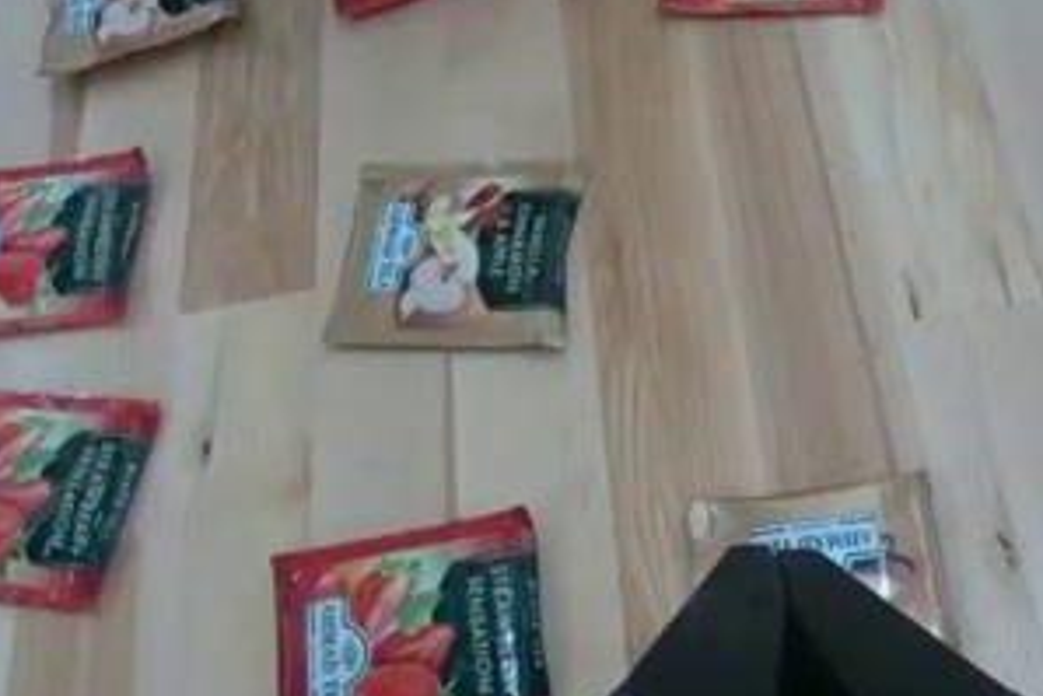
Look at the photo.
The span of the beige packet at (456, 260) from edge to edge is 7.1 cm.
